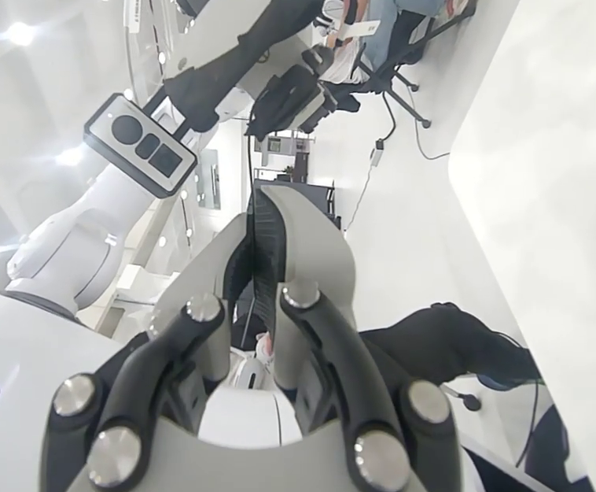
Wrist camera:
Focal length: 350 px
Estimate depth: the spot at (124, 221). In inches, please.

19.3 in.

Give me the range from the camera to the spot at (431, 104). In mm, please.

2479 mm.

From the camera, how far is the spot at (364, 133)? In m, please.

4.187 m.

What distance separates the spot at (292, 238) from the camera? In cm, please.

10.3 cm.

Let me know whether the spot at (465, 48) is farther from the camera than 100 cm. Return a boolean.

True

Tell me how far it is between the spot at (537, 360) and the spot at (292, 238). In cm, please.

34.5 cm.

